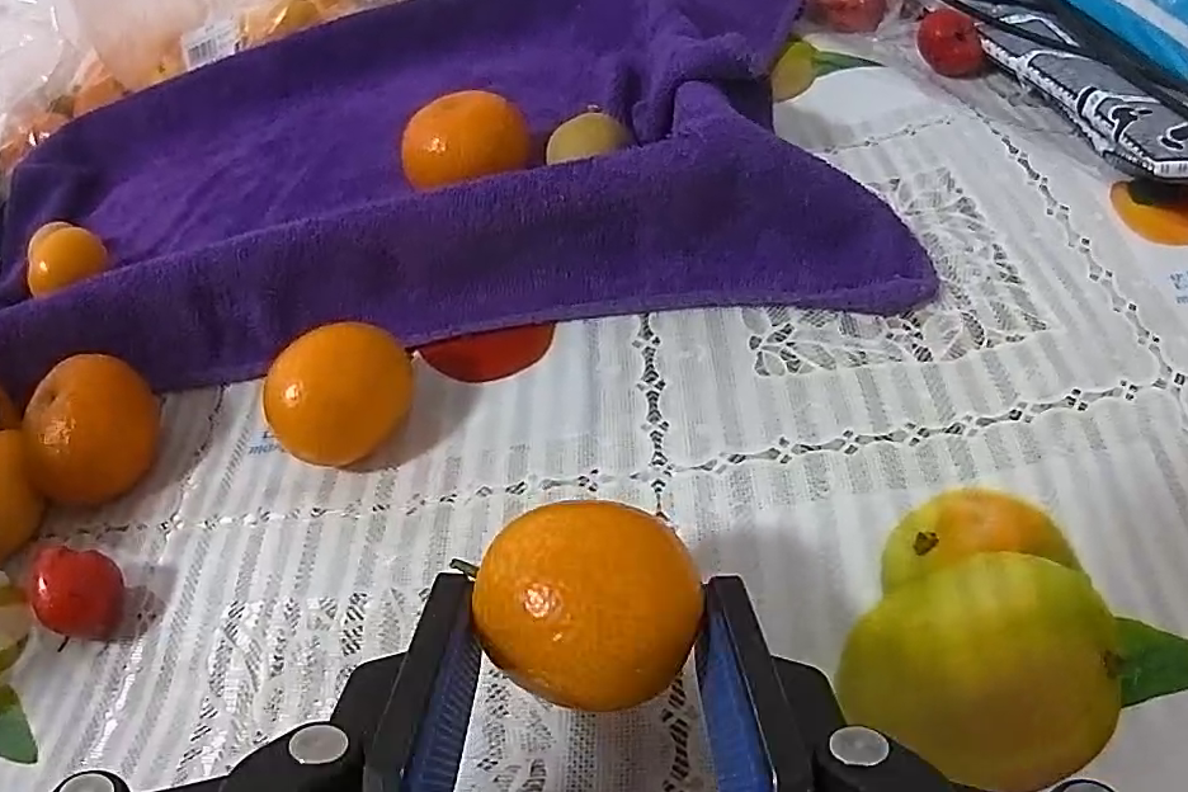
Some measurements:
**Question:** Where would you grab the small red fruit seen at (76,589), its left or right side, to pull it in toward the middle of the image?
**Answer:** Right.

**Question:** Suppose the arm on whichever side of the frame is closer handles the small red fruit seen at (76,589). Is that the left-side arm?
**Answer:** Yes.

